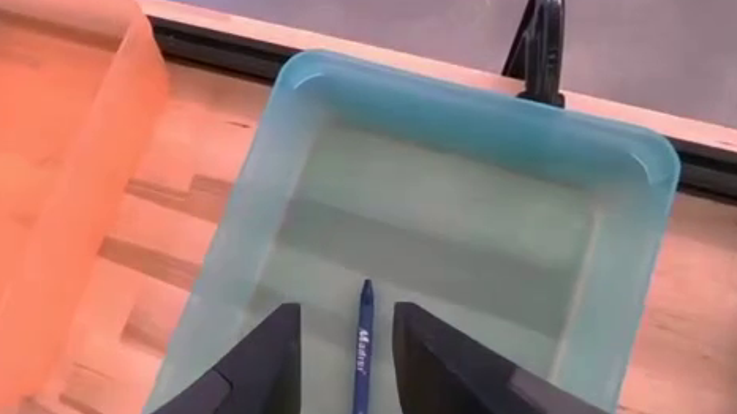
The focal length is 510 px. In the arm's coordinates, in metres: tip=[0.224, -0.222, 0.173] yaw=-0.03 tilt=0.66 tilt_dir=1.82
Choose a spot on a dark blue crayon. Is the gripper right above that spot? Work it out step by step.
Dark blue crayon: pixel (359, 357)
Where the gripper would land: (392, 358)
Error right in the image ≈ -0.018 m
Error up in the image ≈ 0.000 m
Image right, in the arm's axes = (cos(yaw), sin(yaw)) = (cos(-0.03), sin(-0.03)) = (1.000, -0.030)
Image up, in the arm's axes = (-sin(yaw), cos(yaw)) = (0.030, 1.000)
Move = error right * image right + error up * image up = -0.018 * (1.000, -0.030) + 0.000 * (0.030, 1.000) = (-0.018, 0.001) m
New position = tip + move = (0.224, -0.222) + (-0.018, 0.001) = (0.206, -0.221) m
Distance to move = sqrt((-0.018)^2 + 0.001^2) = 0.018 m
Lined up (within 0.02 m)? 0.018 < 0.02, so yes
